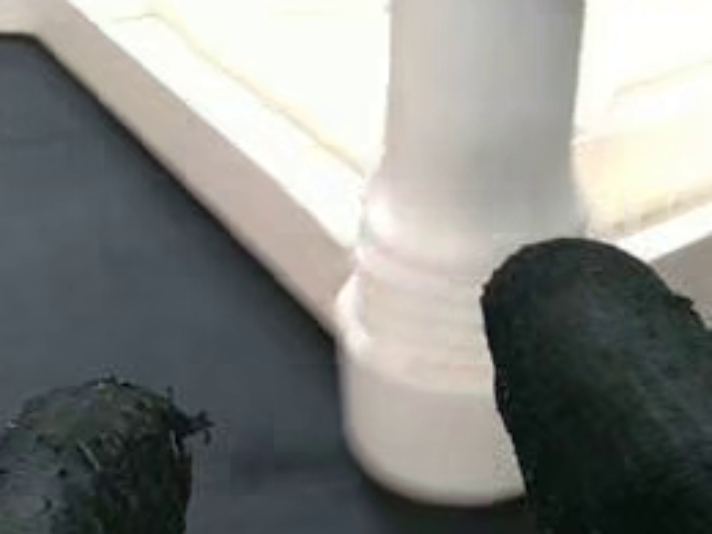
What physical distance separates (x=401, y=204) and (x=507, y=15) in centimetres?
4.5

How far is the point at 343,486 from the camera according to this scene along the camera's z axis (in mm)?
249

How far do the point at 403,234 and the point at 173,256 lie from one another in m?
0.136

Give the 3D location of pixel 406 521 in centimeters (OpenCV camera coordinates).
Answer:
(1.0, 5.5, 24.0)

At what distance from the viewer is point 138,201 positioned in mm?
358

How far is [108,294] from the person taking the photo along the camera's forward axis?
1.032 feet

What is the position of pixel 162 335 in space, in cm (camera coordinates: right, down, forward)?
(-5.4, 1.9, 29.8)

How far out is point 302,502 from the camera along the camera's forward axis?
0.805 feet

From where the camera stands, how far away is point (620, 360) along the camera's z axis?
83 mm

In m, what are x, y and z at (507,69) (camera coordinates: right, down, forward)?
(0.023, -0.031, 0.183)

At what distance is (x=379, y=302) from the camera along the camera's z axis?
0.732 feet

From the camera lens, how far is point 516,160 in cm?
19.6

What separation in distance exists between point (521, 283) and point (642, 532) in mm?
32

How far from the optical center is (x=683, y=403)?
0.076 metres

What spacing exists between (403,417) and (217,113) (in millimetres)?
137

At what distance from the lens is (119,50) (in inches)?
15.07
